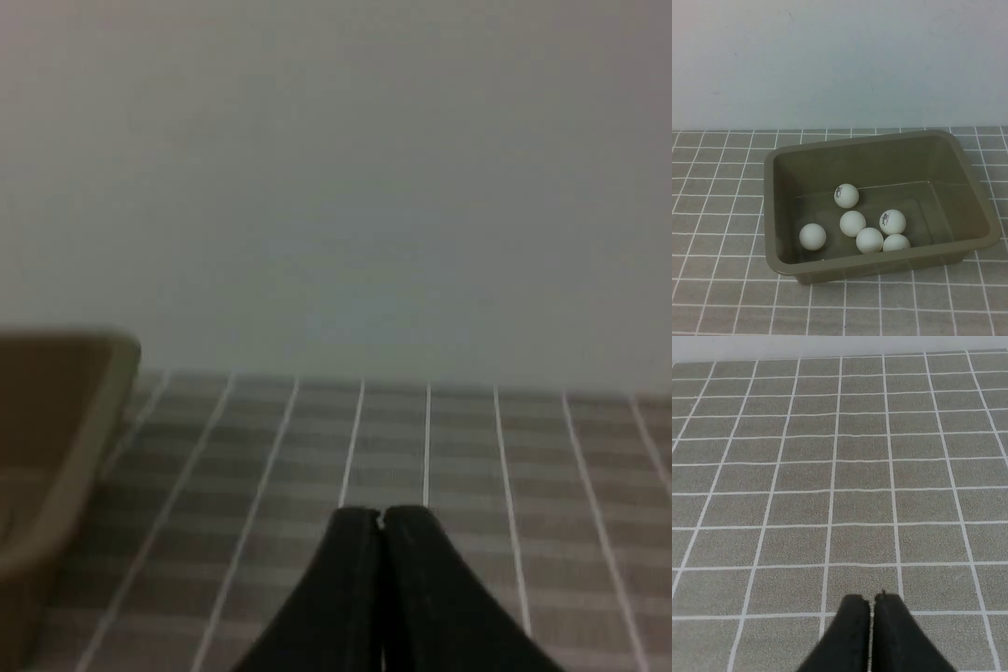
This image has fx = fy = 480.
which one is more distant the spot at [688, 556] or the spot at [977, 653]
spot at [688, 556]
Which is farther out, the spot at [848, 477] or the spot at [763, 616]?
spot at [848, 477]
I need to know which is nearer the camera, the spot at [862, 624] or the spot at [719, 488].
spot at [862, 624]
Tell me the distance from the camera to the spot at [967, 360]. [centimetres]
56.2
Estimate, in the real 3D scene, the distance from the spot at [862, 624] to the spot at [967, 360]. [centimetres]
52.3
